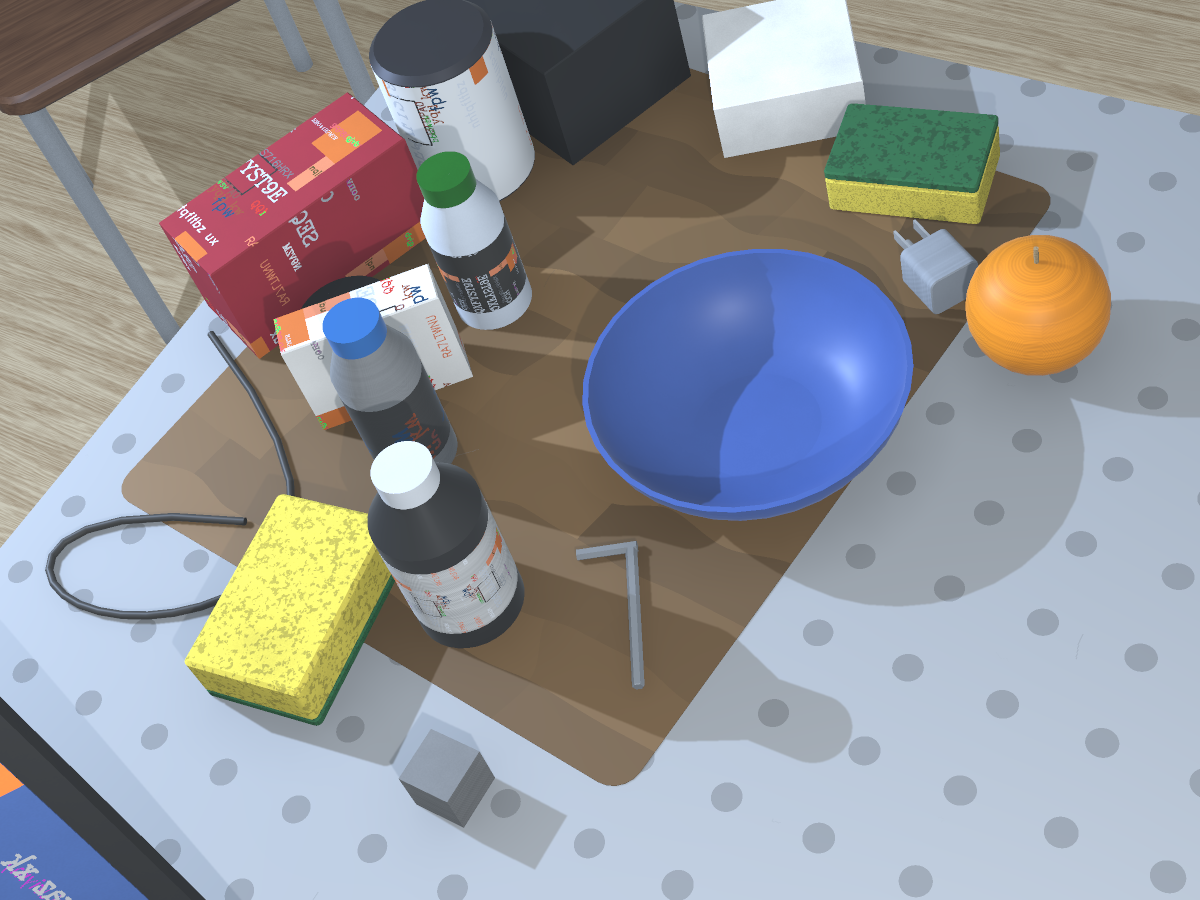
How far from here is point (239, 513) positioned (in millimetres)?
988

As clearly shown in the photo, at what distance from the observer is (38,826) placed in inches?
19.09

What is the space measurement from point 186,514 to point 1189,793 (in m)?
0.545

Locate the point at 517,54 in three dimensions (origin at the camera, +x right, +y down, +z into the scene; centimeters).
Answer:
(-4.9, -23.4, 104.9)

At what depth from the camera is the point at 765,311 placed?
967 millimetres

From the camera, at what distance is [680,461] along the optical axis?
0.938 m

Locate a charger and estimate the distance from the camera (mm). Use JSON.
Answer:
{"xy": [936, 268], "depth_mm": 949}

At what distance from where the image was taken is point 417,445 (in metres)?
0.832

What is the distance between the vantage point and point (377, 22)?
2.750m

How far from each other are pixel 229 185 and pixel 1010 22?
5.491 feet

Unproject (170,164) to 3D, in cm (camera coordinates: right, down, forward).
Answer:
(-64.3, -42.7, 265.7)

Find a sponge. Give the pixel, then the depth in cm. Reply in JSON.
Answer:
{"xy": [294, 612], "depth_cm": 89.7}

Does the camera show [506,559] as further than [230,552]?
No

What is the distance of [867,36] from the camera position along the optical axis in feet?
8.185

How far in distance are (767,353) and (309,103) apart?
1844 millimetres

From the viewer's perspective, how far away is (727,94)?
3.418 ft

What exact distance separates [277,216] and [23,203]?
181.7 centimetres

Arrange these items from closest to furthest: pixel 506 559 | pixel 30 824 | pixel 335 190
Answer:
1. pixel 30 824
2. pixel 506 559
3. pixel 335 190

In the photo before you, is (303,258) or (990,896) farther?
(303,258)
